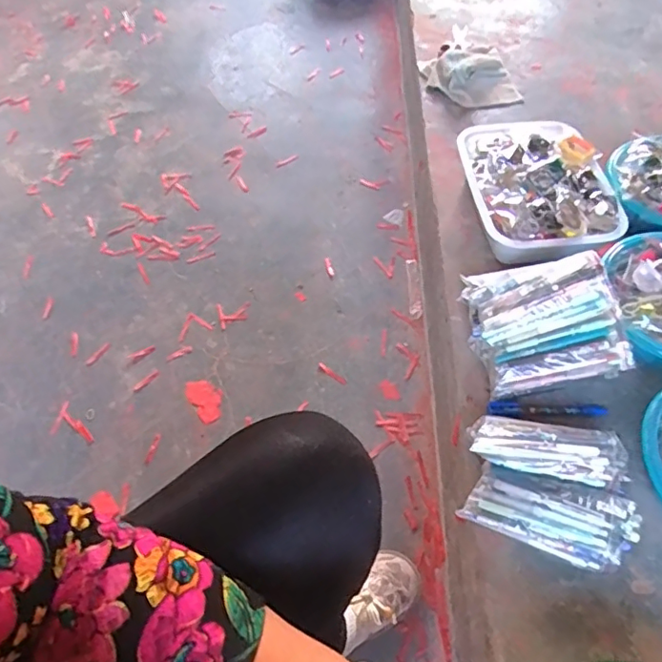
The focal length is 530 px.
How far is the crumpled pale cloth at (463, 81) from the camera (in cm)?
107.7
